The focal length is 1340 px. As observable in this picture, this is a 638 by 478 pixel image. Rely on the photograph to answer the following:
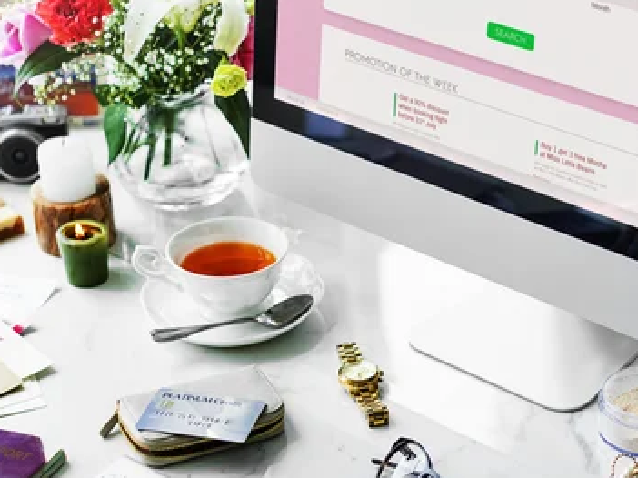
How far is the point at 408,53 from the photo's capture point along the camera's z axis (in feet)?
3.89

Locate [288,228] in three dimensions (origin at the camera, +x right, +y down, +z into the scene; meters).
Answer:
(-0.04, -0.01, 1.52)

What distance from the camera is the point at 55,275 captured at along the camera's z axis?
1451 millimetres

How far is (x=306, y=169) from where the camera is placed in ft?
4.31

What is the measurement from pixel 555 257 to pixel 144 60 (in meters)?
0.53

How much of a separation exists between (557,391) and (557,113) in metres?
0.28

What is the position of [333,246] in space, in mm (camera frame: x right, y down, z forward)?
(16, 8, 1489)

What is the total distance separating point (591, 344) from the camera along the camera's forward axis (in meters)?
1.30

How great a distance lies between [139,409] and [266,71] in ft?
1.15

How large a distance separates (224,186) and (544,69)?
22.0 inches

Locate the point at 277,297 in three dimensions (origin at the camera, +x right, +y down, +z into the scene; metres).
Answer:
(-0.04, 0.06, 1.38)

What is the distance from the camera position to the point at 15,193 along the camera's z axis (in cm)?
160

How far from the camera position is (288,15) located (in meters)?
1.26

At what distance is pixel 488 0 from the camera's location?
43.7 inches

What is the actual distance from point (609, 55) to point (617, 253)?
168 mm

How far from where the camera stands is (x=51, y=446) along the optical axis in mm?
1204

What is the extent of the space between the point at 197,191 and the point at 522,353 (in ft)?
1.50

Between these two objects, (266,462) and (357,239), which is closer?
(266,462)

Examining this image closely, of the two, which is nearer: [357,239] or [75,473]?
[75,473]

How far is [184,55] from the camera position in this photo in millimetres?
1451

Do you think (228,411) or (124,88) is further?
(124,88)
